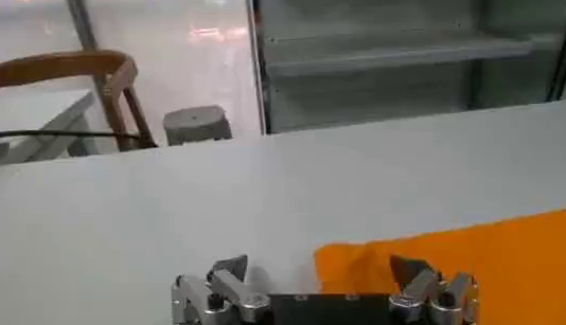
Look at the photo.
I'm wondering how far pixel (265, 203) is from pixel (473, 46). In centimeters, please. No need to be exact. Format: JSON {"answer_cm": 115}
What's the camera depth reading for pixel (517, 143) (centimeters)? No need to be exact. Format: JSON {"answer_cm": 36}
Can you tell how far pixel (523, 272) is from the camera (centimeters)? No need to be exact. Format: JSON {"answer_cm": 21}
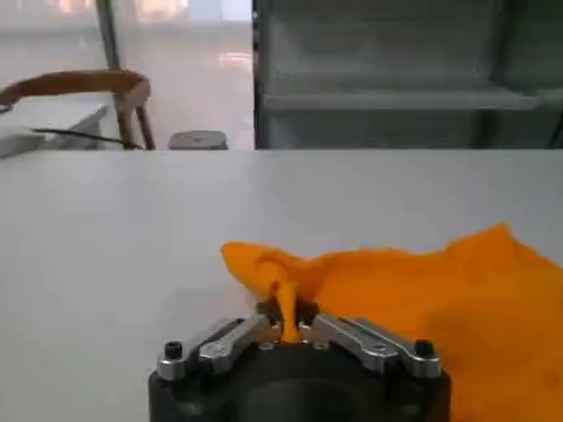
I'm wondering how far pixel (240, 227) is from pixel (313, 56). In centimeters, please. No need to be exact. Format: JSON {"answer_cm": 130}
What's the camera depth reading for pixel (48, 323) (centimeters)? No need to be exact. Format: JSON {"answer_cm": 27}
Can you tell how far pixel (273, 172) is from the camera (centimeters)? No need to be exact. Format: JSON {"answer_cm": 53}
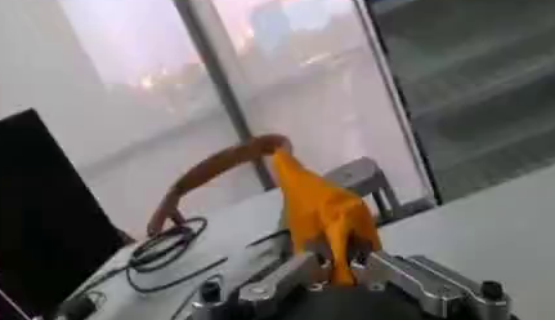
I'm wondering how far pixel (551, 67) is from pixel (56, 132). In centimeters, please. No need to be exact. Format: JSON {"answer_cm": 215}
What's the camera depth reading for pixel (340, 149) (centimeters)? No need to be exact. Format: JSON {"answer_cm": 199}
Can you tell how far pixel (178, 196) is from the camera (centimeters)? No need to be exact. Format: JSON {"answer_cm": 176}
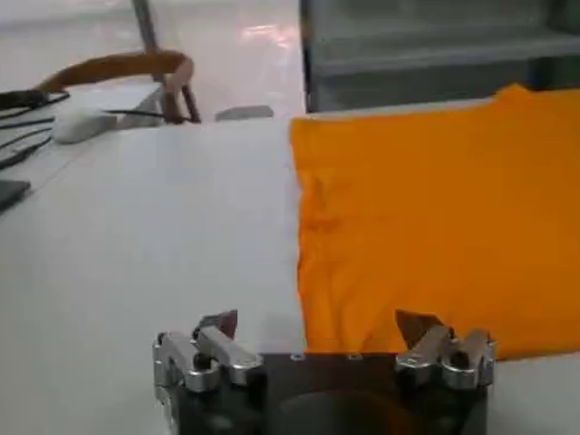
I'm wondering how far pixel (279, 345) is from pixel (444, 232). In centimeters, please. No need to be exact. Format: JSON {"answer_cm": 17}
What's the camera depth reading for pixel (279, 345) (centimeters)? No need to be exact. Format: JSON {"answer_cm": 24}
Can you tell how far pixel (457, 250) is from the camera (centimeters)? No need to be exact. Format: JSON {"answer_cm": 30}
